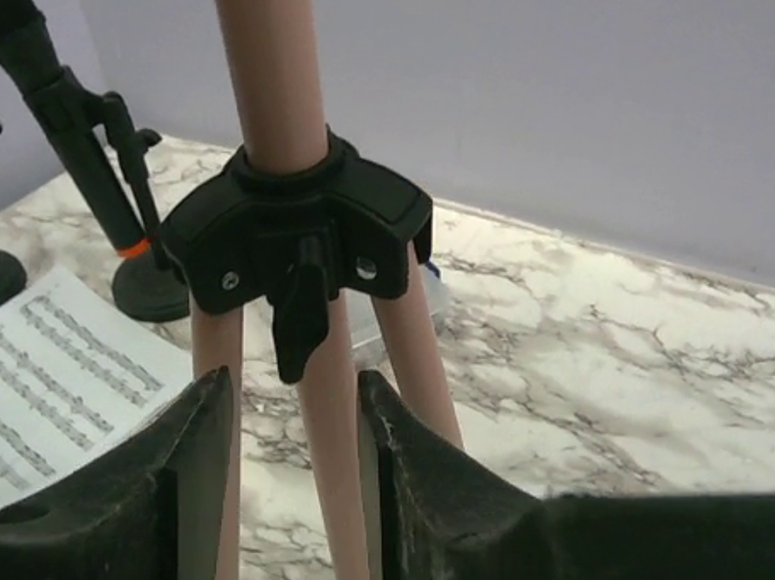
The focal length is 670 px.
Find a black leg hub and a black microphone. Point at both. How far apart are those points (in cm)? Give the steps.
Black leg hub: at (297, 238), depth ≈ 14.5 cm
Black microphone: at (9, 22), depth ≈ 46.4 cm
Offset in the image plane ≈ 28.1 cm
Depth offset = 46.4 − 14.5 = 31.9 cm
Distance = √(offset in the image plane² + depth offset²) = √(28.1² + 31.9²) = 42.5 cm
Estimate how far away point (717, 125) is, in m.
0.519
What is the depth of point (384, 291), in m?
0.153
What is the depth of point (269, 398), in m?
0.522
